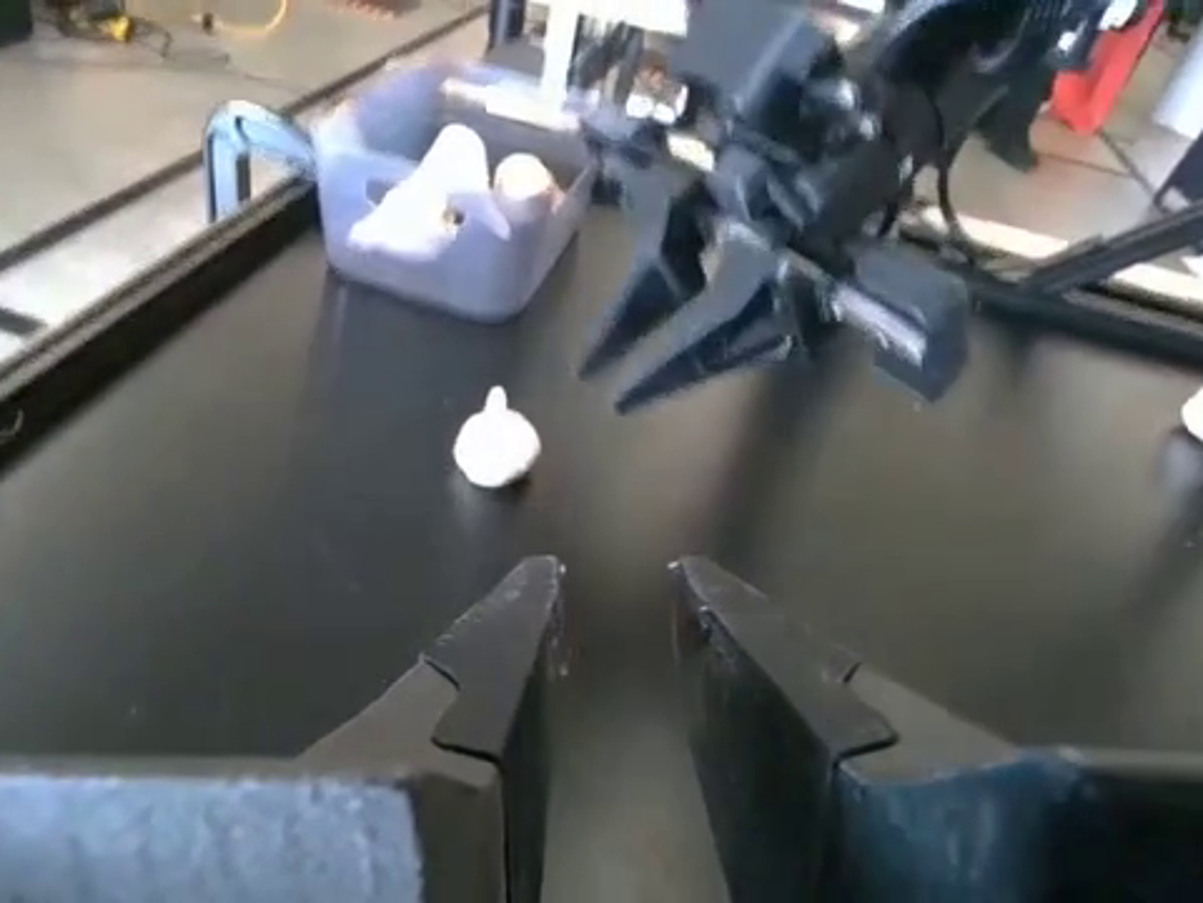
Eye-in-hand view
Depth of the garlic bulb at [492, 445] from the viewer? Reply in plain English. 35.9cm.
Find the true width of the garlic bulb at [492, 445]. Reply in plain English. Just about 3.7cm.
